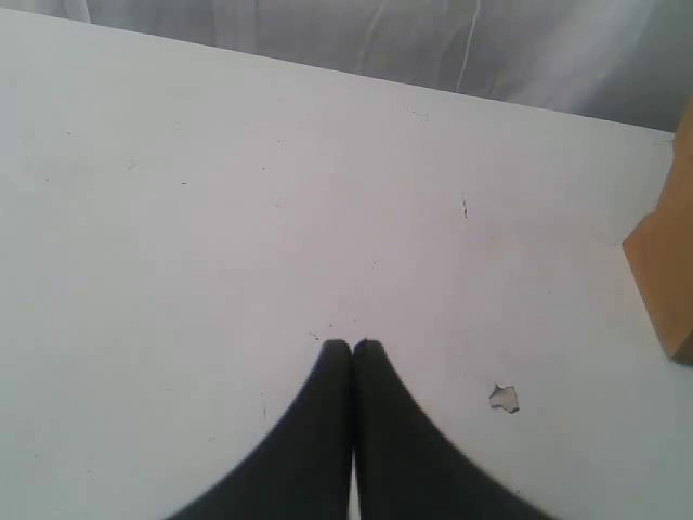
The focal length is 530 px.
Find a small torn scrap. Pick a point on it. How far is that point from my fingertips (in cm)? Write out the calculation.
Where the fingertips would meet: at (352, 378), depth ≈ 12.0 cm
Small torn scrap: at (504, 399), depth ≈ 37.0 cm
Ahead = object depth − fingertip depth = 37.0 − 12.0 = 25.0 cm
Right of the fingertips ≈ 10.8 cm
Down from the fingertips ≈ 8.1 cm
Distance = √(ahead² + right² + down²) = √(25.0² + 10.8² + 8.1²) = 28.4 cm
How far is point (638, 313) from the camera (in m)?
0.456
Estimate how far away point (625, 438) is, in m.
0.361
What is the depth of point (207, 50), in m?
0.736
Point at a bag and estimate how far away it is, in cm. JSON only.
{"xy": [661, 282], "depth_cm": 44.1}
